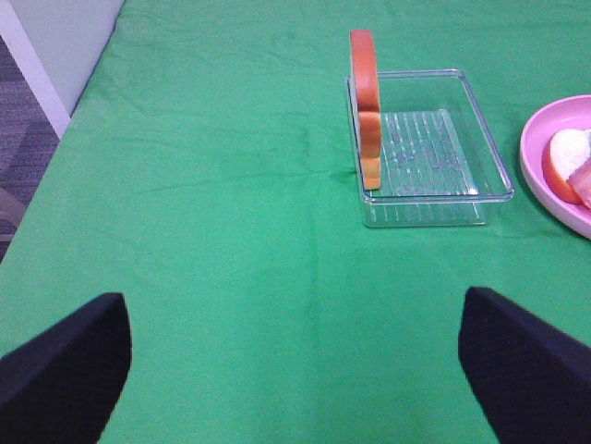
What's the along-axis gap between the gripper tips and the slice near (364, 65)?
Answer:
approx. 31.2 centimetres
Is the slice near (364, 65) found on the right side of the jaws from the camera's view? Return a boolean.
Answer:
true
